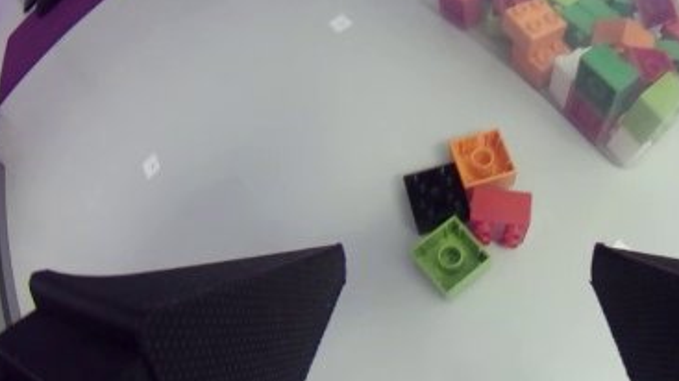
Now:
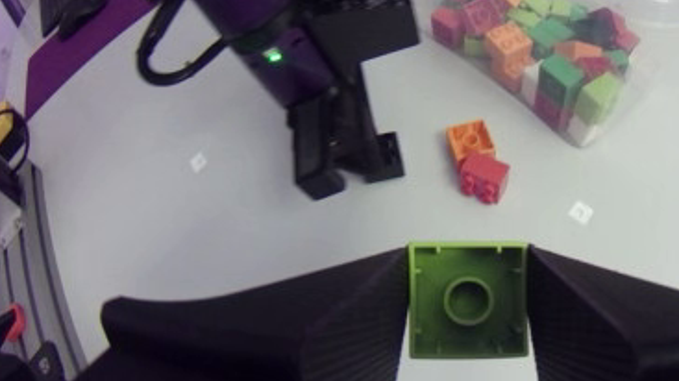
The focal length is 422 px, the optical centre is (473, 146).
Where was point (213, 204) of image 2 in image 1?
[165, 218]
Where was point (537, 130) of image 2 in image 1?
[568, 142]
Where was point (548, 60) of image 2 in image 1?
[589, 50]
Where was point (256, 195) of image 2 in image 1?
[212, 210]
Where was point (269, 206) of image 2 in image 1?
[226, 225]
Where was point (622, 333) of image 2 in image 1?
on the gripper
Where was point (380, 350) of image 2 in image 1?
on the gripper
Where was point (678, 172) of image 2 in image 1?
out of view
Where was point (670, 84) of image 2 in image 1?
out of view
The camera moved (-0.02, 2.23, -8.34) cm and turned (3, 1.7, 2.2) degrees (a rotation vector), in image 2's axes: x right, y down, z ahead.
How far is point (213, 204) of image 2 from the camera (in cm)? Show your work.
In image 1: (165, 218)
Lens distortion: too large to triangulate
Depth ≈ 31.5 cm
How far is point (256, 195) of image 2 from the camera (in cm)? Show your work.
In image 1: (212, 210)
Lens distortion: too large to triangulate
Depth ≈ 32.3 cm
